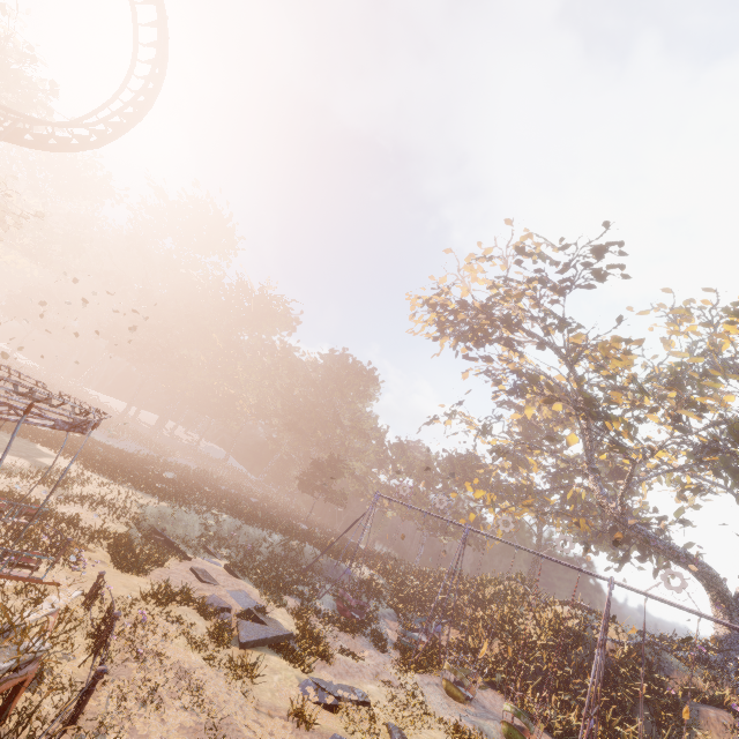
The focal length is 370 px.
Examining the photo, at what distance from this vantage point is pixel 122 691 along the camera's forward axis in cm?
648

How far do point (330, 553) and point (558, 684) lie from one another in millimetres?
16113

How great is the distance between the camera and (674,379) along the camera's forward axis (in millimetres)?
25109

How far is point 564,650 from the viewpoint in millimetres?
18344

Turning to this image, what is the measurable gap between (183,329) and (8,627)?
201 ft

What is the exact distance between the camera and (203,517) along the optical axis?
70.6 feet

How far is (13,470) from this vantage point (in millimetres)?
14992

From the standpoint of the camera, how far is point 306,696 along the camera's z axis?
9.56 metres

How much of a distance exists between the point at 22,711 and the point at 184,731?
2.39m

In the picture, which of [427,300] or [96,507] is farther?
[427,300]

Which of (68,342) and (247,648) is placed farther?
(68,342)

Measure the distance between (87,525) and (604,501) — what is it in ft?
93.0

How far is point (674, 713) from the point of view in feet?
50.5

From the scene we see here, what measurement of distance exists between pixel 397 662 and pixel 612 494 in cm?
4342

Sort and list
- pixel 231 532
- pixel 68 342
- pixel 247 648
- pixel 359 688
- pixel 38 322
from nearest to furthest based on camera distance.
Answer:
pixel 247 648 → pixel 359 688 → pixel 231 532 → pixel 38 322 → pixel 68 342

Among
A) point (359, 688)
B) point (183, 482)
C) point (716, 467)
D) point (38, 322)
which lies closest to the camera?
point (359, 688)

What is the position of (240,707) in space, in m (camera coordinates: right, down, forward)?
(-2.71, 7.12, 7.79)

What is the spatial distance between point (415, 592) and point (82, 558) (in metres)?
24.3

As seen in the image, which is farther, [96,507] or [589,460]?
[589,460]

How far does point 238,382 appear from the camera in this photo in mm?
72188

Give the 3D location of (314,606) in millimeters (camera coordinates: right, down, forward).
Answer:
(-2470, 10686, 16641)

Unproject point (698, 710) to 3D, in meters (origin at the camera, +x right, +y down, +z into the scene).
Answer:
(14.23, 14.77, 16.00)

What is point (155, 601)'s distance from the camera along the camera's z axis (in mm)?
10344
